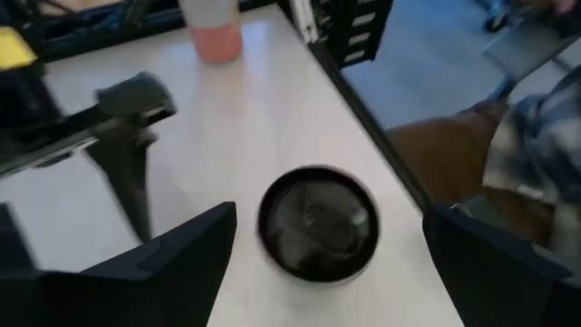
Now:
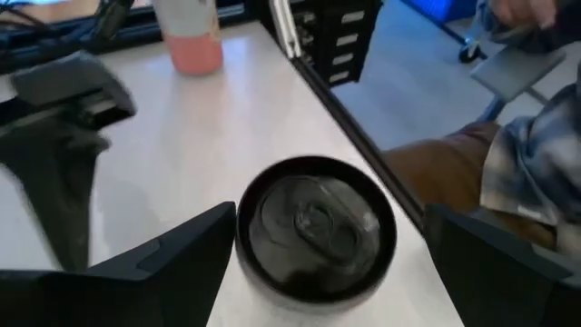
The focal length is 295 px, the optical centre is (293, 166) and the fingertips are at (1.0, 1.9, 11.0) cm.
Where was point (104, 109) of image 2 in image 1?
[156, 112]
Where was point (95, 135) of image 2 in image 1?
[146, 130]
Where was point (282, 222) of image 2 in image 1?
[292, 220]
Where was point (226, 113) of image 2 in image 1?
[246, 99]
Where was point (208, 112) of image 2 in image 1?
[229, 96]
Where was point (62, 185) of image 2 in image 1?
[131, 173]
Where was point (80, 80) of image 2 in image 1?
[146, 98]
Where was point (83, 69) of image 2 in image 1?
[147, 89]
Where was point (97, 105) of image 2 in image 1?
[151, 110]
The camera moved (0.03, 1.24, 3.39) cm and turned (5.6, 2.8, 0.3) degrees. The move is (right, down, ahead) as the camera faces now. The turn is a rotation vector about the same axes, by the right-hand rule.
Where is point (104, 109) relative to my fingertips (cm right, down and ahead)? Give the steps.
Same point in image 1: (156, 112)
Lens distortion: small
With the camera's turn undone = (156, 112) rotated by (-5.6, -2.8, -0.3) degrees = (140, 141)
Shift in x = 140 - 104 = 36 px
Pixels from centre = 140 - 293 = -153 px
Depth = (focal length * move right - pixels from centre * move ahead) / shift = (295 * 0.03 - (-153) * 3.39) / 36 = (8.85 - (-518.67)) / 36 = 527.52 / 36 = 14.7 cm
Right of the camera = (x - centre x) * depth / focal length = (104 - 293) * 14.7 / 295 = -9.4 cm
Down from the camera = (y - centre y) * depth / focal length = (109 - 166) * 14.7 / 295 = -2.8 cm
From the fingertips = (right, down, depth) - fingertips = (-9.4, -2.8, 14.7) - (1.0, 1.9, 11.0) = (-10.4, -4.7, 3.7) cm
Between the fingers? no
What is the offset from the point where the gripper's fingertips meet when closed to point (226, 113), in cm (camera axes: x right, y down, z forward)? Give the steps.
Same point in image 1: (246, 99)
Lens distortion: small, but the point shifts too little to triangulate reliably
Depth by eye: about 33.7 cm
Right of the camera = (x - centre x) * depth / focal length = (226 - 293) * 33.7 / 295 = -7.7 cm
Down from the camera = (y - centre y) * depth / focal length = (113 - 166) * 33.7 / 295 = -6.1 cm
From the fingertips = (right, down, depth) - fingertips = (-7.7, -6.1, 33.7) - (1.0, 1.9, 11.0) = (-8.7, -8.0, 22.7) cm
Between the fingers? no
